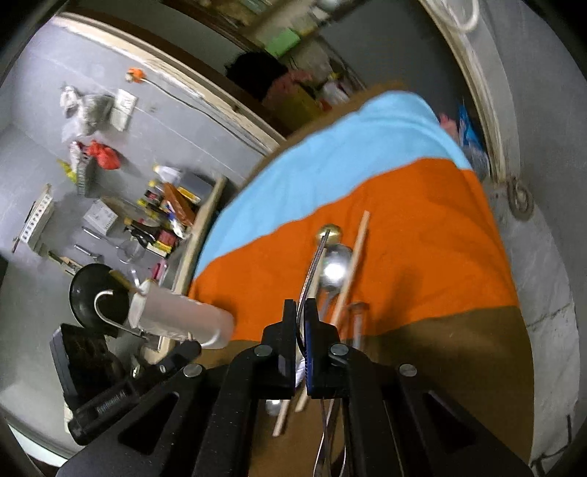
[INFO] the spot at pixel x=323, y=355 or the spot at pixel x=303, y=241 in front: spot at pixel x=323, y=355
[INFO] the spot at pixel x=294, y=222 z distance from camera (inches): 11.3
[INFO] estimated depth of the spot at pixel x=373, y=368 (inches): 2.7
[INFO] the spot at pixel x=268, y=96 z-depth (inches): 51.9
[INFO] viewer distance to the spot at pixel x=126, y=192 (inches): 34.9
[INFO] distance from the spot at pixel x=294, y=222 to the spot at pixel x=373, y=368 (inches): 9.1
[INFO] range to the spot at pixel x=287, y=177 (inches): 13.2
